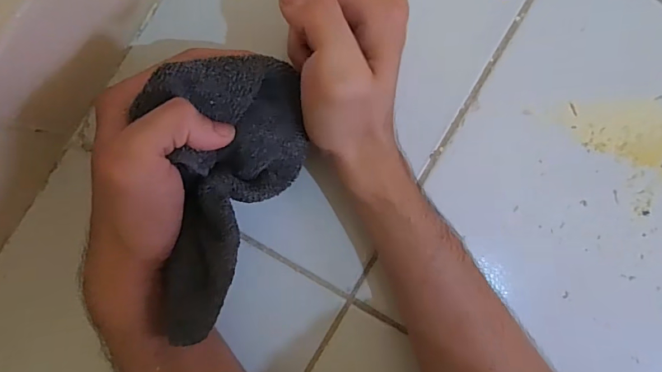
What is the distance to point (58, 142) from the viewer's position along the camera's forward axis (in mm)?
266

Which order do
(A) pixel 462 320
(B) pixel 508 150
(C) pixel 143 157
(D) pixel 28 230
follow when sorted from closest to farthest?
(C) pixel 143 157
(A) pixel 462 320
(B) pixel 508 150
(D) pixel 28 230

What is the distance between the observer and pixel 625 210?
0.325 m

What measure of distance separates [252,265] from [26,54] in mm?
177

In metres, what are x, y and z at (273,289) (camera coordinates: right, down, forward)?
(-0.040, 0.072, 0.309)

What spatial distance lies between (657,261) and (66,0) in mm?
409

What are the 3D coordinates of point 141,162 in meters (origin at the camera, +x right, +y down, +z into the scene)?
(-0.081, -0.010, 0.190)

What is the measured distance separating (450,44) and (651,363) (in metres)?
0.282

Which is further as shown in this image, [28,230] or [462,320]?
[28,230]

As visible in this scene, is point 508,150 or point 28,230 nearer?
point 508,150

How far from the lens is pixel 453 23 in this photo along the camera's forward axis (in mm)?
299

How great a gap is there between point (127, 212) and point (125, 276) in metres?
0.038

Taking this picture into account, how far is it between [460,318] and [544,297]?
105 mm

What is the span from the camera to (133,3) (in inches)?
9.89

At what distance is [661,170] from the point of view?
1.067 feet

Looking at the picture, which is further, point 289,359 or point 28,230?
point 28,230

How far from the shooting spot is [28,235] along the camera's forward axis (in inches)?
13.65

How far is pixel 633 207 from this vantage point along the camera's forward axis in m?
0.325

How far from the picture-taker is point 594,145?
318mm

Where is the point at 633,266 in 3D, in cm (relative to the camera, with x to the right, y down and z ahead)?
(22.3, 5.9, 32.7)

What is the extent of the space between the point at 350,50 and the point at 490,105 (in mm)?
151

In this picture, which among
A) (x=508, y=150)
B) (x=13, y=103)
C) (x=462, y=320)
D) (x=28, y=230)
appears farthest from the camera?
(x=28, y=230)

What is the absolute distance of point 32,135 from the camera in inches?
9.39
